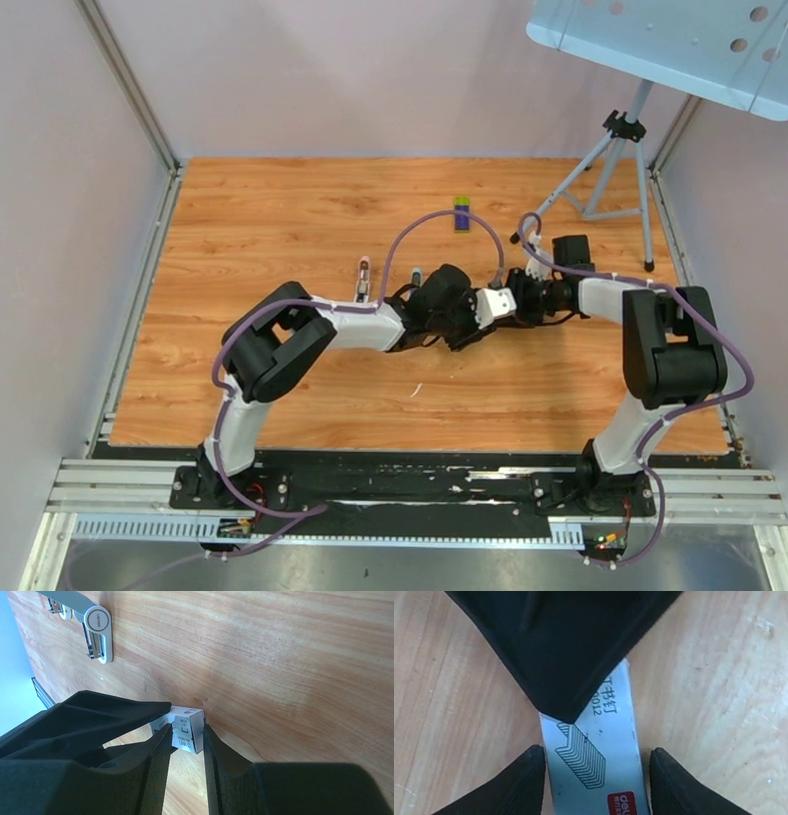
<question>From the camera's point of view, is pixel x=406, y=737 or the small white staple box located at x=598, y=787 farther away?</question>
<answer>pixel x=406, y=737</answer>
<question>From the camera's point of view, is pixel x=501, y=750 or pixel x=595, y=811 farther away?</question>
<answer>pixel x=501, y=750</answer>
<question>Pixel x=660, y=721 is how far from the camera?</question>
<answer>154 millimetres</answer>
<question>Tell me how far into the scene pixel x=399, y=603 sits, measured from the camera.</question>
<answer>171 millimetres</answer>
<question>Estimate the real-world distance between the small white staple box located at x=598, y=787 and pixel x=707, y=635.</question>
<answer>64 millimetres</answer>
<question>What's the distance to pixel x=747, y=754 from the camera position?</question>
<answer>149 millimetres</answer>
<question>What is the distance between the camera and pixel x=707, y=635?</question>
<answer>152 millimetres</answer>
